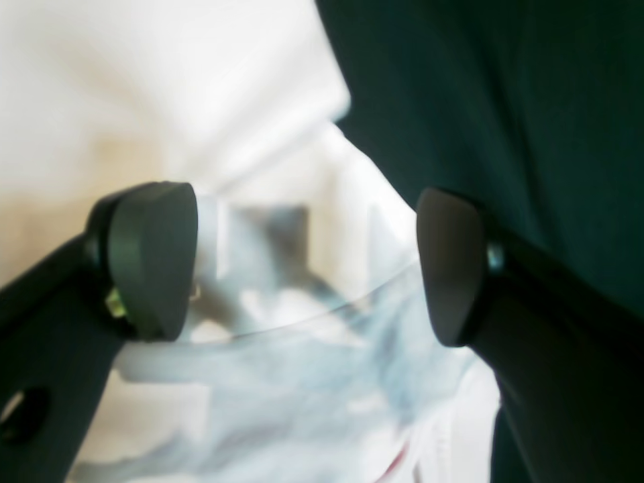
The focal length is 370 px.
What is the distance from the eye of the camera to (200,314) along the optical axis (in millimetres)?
170

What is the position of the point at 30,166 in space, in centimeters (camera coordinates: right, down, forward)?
(-12.3, -3.2, 14.7)

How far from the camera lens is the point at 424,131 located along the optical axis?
0.574 feet

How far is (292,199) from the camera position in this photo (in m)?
0.17

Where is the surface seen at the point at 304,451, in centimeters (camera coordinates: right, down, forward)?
(-0.9, 11.0, 19.2)

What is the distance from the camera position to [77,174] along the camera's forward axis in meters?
0.15

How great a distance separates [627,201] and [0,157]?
30.0 cm

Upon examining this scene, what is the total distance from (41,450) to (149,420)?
131 mm

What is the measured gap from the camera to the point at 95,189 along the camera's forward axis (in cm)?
15.3

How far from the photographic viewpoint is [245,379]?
17.9cm

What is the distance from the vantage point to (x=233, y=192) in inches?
6.45

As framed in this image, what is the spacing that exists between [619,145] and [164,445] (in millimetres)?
275

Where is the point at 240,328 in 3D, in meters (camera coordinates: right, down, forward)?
(-0.039, 0.042, 0.175)

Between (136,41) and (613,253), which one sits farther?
(613,253)

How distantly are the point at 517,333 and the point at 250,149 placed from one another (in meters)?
0.13

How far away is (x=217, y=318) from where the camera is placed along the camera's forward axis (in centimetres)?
17.2

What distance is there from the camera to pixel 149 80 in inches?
5.92

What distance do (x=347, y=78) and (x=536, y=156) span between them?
102 mm

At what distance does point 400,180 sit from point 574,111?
95 mm
